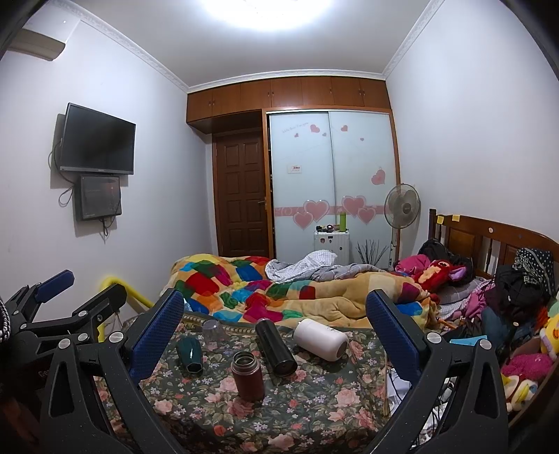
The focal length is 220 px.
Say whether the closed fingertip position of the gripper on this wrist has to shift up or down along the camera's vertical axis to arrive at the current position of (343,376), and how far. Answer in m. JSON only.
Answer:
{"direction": "down", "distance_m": 0.308}

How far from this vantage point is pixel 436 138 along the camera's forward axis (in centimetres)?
123.7

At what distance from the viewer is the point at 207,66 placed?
1791 millimetres

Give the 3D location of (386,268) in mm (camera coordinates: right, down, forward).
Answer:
(1274, 423, 2168)

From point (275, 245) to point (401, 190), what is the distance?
1.483 metres

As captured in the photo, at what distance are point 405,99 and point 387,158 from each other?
74.6 cm

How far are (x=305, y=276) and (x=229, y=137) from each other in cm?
259.7

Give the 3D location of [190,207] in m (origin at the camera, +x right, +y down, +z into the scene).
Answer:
(-1.042, -0.291, 2.584)

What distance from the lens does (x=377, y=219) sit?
7.368 feet

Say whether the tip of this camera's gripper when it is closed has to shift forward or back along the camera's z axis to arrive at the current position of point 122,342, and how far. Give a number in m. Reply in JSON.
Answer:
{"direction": "back", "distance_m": 0.060}

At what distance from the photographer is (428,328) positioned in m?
0.736

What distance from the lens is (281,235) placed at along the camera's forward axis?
2453mm

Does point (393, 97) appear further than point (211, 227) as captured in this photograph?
No

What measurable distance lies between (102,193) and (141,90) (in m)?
1.087

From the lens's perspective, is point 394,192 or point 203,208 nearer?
point 394,192

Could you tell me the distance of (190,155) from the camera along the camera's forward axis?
8.370 ft

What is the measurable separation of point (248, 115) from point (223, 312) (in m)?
2.321

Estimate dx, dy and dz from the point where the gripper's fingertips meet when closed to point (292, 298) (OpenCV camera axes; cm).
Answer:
(9.4, 28.8, 87.7)

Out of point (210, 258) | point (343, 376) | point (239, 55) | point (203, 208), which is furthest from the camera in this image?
point (203, 208)

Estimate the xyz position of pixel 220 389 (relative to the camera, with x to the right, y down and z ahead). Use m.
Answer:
(-0.122, 0.368, 0.390)

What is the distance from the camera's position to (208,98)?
2273 millimetres

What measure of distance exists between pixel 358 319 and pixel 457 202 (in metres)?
1.155

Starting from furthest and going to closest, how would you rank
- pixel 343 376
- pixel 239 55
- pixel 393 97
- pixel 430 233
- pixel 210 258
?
pixel 393 97 → pixel 239 55 → pixel 430 233 → pixel 210 258 → pixel 343 376

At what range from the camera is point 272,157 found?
7.679ft

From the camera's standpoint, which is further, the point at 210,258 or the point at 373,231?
the point at 373,231

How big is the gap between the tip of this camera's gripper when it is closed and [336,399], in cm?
41.0

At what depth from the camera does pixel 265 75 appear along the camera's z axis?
2.103 m
